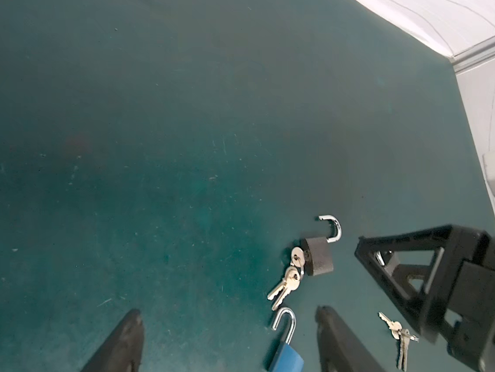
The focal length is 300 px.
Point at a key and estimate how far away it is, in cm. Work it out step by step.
Location: (291, 282)
Opposite edges: (272, 306), (298, 269)
Apparent size = sqrt((298 - 272)^2 + (306 - 269)^2) = 45 px
Real size: about 3.9 cm
Distance from the camera = focal length * real size / apparent size = 300 * 3.9 / 45 = 26.0 cm
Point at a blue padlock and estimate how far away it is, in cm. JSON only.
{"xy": [288, 362], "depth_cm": 23.6}
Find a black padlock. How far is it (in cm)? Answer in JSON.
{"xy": [314, 245], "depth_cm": 28.3}
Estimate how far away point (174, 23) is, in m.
0.28
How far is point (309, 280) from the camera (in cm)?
28.3
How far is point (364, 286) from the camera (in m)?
0.32
